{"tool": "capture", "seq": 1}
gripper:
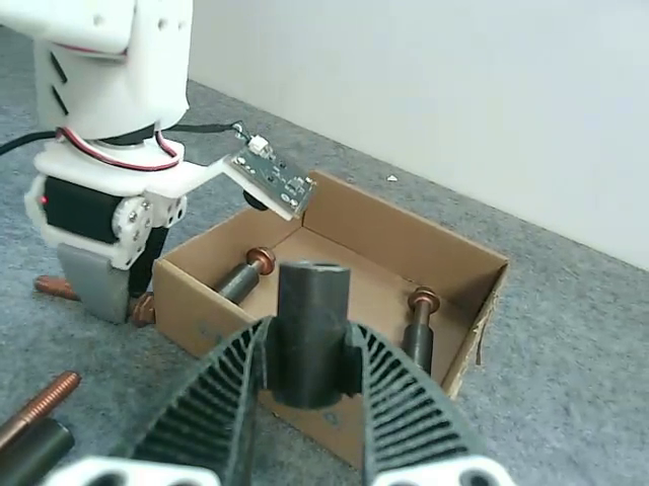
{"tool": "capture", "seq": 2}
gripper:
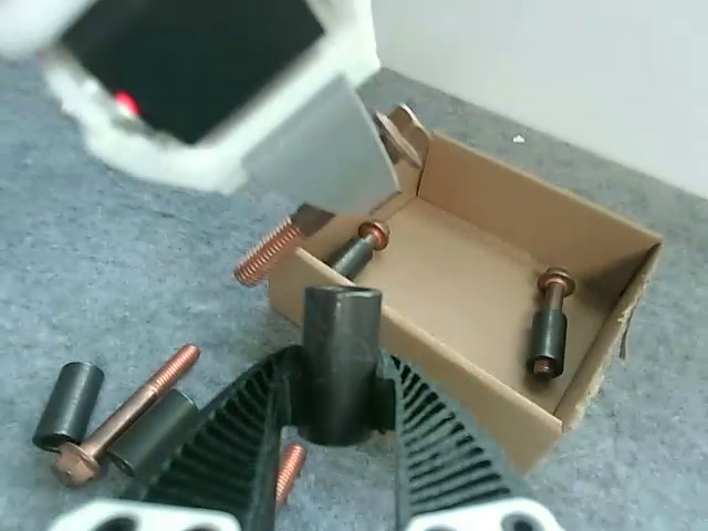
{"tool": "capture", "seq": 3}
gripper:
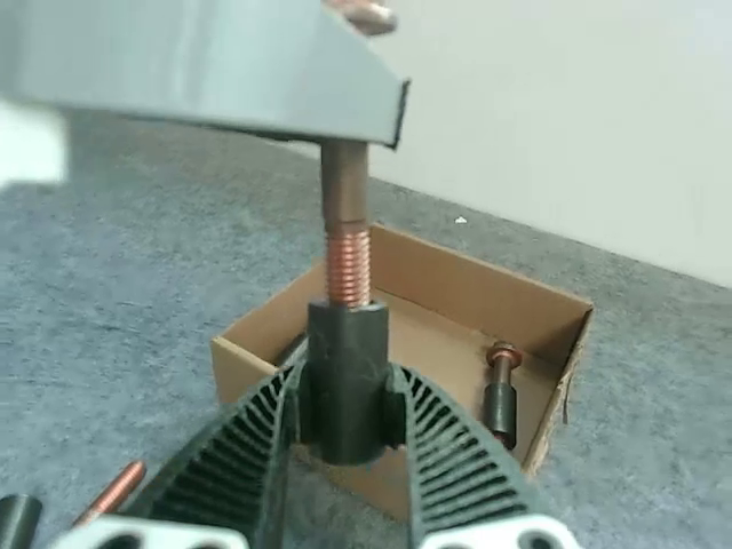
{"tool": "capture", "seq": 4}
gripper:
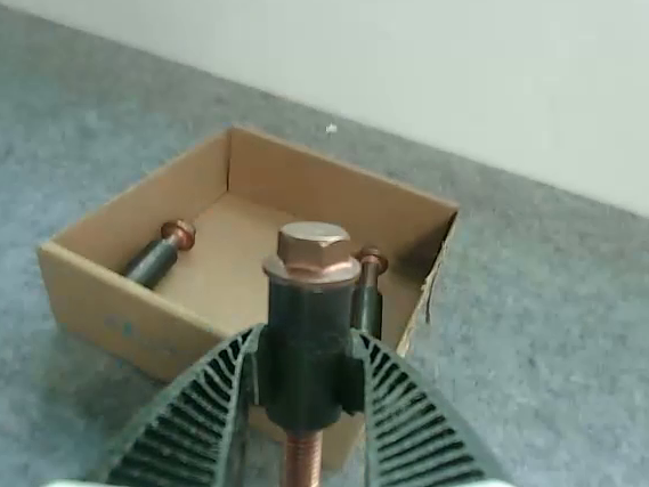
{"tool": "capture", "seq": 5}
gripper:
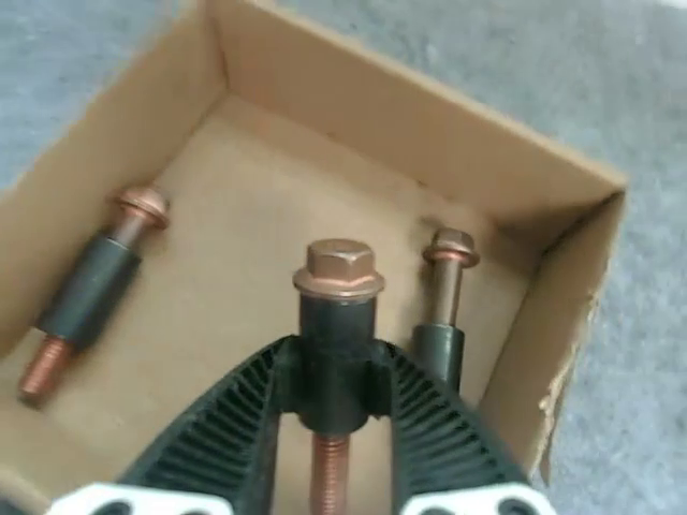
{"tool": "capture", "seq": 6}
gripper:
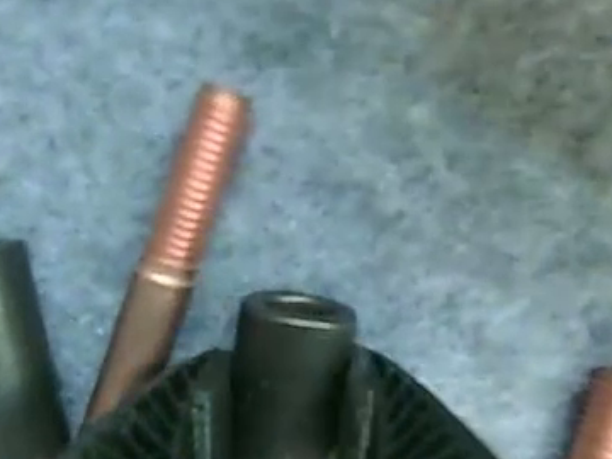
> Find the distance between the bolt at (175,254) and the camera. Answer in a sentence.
In camera coordinates, the bolt at (175,254) has a depth of 11.5 cm.
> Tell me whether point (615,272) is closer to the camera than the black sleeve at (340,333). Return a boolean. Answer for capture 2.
false
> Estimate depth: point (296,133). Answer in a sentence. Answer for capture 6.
Looking through the camera, point (296,133) is about 11.8 cm away.
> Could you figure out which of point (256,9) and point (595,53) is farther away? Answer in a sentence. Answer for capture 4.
For point (256,9) versus point (595,53), the deeper object is point (256,9).
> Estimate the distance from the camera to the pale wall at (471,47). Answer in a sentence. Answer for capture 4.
The pale wall at (471,47) lies at roughly 40.9 cm from the camera.
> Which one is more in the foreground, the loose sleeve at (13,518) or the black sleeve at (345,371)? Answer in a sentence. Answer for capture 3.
Of the loose sleeve at (13,518) and the black sleeve at (345,371), the camera is closer to the black sleeve.
